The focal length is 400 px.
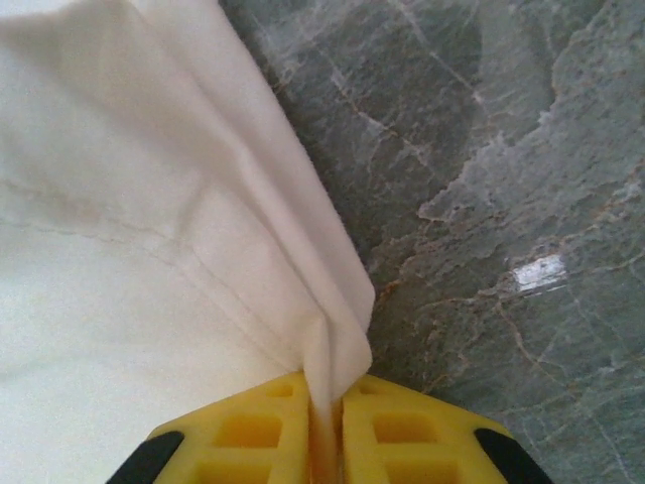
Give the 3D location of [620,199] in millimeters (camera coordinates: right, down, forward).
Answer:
(52, -7, 69)

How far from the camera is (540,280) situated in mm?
77

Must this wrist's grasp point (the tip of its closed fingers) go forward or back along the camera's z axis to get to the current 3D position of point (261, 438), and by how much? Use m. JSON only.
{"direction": "back", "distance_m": 0.023}

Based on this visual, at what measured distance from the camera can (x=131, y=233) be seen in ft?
0.28

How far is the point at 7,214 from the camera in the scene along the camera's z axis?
87 mm

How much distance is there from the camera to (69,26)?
0.232ft

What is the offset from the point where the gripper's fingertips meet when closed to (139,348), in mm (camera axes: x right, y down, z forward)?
(-46, -9, 1)

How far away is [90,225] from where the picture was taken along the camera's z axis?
8.5 centimetres

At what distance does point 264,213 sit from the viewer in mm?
79

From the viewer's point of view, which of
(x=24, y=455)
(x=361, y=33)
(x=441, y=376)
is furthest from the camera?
(x=24, y=455)

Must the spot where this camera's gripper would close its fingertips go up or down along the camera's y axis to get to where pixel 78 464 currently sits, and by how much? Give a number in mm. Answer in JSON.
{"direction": "down", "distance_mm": 30}

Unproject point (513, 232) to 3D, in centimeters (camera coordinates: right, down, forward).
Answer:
(3.5, -0.1, 7.4)

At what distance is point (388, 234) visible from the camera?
78mm

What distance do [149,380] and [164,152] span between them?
0.06 metres

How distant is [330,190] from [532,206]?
0.04m

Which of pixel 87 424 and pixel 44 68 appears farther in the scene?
pixel 87 424

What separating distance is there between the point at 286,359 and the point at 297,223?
0.03 m

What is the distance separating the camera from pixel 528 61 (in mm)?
64

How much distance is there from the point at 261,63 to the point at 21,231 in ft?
0.22

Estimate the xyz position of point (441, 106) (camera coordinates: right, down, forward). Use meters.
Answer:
(0.020, -0.023, 0.068)

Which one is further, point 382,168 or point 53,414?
point 53,414

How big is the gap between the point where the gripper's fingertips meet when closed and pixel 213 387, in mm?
28

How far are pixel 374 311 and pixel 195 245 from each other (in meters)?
0.04

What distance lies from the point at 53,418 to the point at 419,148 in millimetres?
120

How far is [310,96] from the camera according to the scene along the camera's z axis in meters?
0.07

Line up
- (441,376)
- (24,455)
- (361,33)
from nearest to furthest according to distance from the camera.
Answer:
(361,33), (441,376), (24,455)
